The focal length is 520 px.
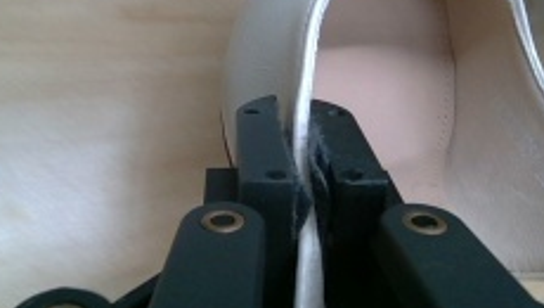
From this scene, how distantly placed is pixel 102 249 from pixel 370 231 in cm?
10.3

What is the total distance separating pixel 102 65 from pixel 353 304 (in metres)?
0.129

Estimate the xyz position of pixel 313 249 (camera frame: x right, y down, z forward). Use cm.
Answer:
(0.7, 1.6, 8.8)

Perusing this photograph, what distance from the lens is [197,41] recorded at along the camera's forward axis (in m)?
0.199

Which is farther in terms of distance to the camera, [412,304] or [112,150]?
[112,150]

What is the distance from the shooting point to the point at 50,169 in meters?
0.158

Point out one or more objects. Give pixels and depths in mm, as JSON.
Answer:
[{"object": "shoe", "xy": [400, 53], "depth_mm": 180}]

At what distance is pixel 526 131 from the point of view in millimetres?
169

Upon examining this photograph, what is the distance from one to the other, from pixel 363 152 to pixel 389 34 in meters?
0.100

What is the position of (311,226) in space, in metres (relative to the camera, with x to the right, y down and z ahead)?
(0.007, 0.012, 0.089)

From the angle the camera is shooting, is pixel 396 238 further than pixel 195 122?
No

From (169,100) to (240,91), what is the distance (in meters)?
0.057

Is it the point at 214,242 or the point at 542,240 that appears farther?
the point at 542,240

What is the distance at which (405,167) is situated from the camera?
18.2 cm

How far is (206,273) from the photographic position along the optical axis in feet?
0.211

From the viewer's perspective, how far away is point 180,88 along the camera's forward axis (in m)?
0.189

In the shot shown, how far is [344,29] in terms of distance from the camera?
17.6 cm

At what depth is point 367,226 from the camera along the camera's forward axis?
0.084 meters
